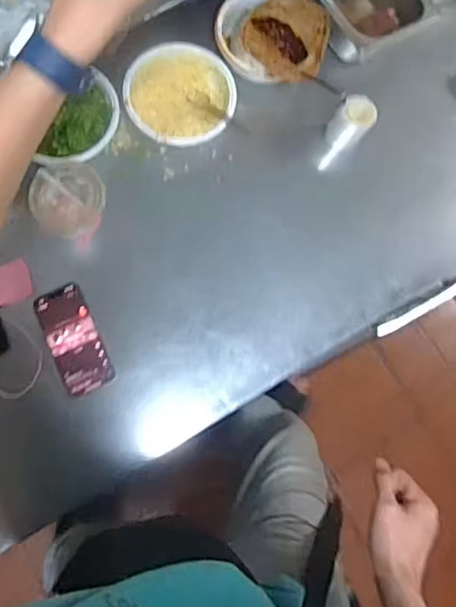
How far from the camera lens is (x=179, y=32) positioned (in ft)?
2.895

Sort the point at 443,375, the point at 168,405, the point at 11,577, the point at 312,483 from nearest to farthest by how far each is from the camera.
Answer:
the point at 11,577 → the point at 168,405 → the point at 312,483 → the point at 443,375

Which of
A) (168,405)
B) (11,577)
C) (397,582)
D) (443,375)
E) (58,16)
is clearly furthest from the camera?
(443,375)

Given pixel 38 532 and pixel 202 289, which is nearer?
pixel 38 532

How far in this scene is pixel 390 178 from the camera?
0.927 metres

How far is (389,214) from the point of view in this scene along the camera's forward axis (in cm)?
92.7

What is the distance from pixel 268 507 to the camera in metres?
0.884

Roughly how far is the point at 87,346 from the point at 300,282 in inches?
13.22

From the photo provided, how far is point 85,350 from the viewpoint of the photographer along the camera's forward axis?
777mm

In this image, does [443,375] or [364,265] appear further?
[443,375]

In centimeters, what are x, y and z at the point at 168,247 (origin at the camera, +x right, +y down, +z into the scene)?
(-9.5, -9.0, 86.9)

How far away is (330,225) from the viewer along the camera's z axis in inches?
36.09

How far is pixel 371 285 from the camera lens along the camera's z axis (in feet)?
2.943

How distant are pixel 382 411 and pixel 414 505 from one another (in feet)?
3.744

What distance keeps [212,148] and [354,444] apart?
1.207 metres

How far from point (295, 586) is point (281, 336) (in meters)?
0.313

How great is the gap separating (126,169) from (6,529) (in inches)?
20.19

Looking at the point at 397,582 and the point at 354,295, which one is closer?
the point at 397,582

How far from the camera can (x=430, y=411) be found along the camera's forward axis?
181.5 centimetres

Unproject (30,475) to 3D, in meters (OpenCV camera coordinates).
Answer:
(-0.263, 0.220, 0.765)

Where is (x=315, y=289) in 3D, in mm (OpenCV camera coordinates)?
(128, -28, 888)

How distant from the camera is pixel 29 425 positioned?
0.770m

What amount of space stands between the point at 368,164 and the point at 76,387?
570 mm
